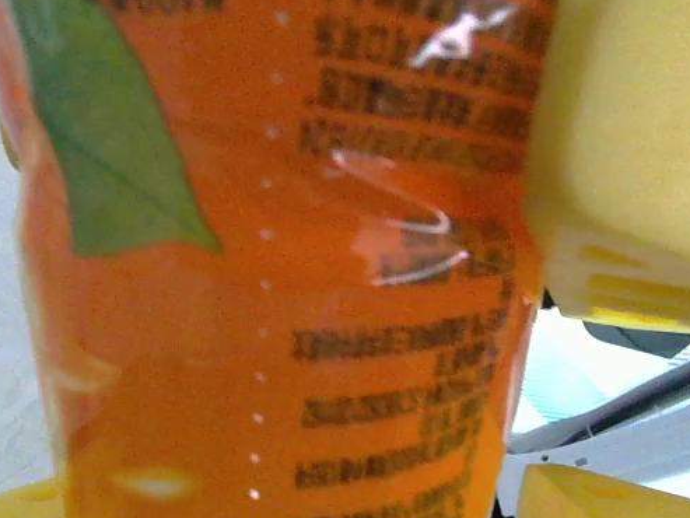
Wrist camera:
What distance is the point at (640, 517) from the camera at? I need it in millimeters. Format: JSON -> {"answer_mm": 70}
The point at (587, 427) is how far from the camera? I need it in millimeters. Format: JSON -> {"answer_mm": 440}
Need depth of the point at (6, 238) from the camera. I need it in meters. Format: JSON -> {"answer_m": 0.413}
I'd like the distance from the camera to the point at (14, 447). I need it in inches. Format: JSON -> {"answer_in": 12.9}
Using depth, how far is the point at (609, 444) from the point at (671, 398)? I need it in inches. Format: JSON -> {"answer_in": 2.1}
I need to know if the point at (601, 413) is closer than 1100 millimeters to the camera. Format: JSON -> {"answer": true}
